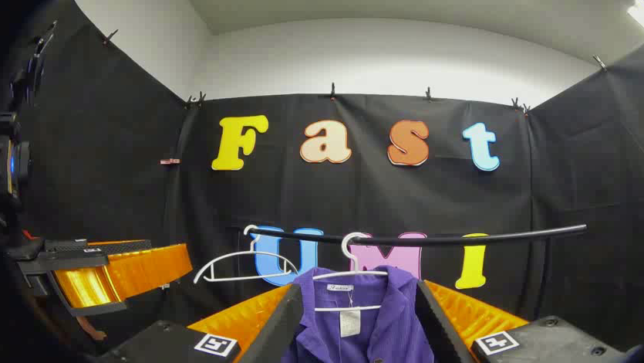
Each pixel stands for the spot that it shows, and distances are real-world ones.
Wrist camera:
**Question:** Find the distance between pixel (283, 28) and pixel (294, 145). A rough figure will do.
**Answer:** 70 inches

**Question:** For this image, is the camera closer to pixel (469, 198) or not, when compared with pixel (274, 79)? (Y/N)
**Answer:** Y

**Question:** As seen in the photo, which lies farther from the camera: pixel (284, 192) or pixel (283, 28)?
**Answer:** pixel (283, 28)

**Question:** For this image, determine the depth of pixel (294, 145). A rough figure will do.
**Answer:** 44 inches

**Question:** In this photo, does pixel (409, 184) lie less than 20 inches from the point the shot was taken from? (Y/N)
**Answer:** N

**Question:** How much distance lies between pixel (409, 184) and pixel (469, 198), point to point? A rough figure will do.
**Answer:** 12 inches

**Question:** Camera-to-pixel (297, 164) range? A rough figure will do.
**Answer:** 43 inches

**Question:** How much distance lies between pixel (284, 192) and pixel (274, 79), point to point? A rough figure will do.
**Answer:** 49 inches

